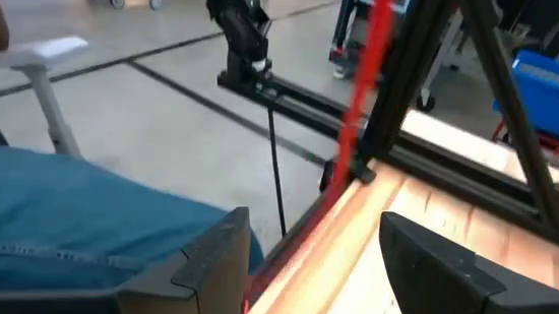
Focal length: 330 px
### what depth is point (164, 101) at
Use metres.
About 1.89 m from the camera.

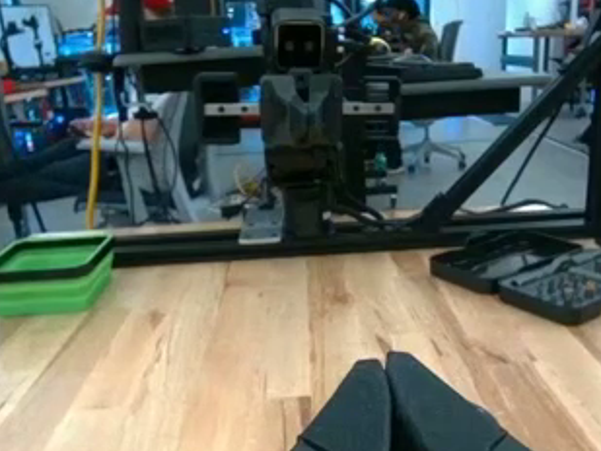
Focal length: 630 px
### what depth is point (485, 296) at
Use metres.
About 0.62 m from the camera.

